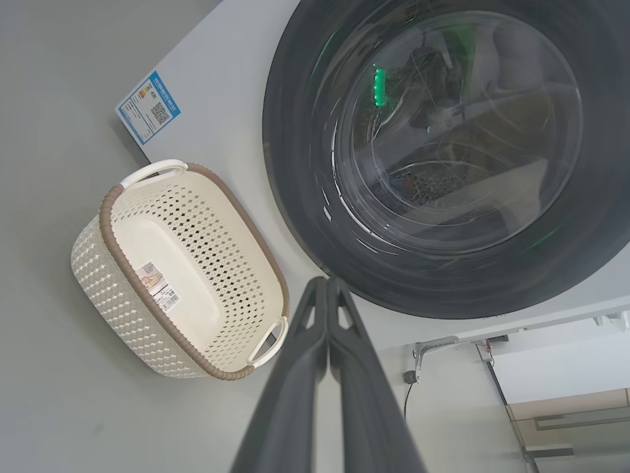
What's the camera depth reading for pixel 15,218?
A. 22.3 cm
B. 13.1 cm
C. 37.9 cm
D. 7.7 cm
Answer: C
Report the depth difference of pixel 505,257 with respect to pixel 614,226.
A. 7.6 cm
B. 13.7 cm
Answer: A
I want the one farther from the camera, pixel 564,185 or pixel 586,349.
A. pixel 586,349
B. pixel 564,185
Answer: A
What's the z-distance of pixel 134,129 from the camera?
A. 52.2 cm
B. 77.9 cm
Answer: A
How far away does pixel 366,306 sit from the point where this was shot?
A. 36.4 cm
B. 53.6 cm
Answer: B
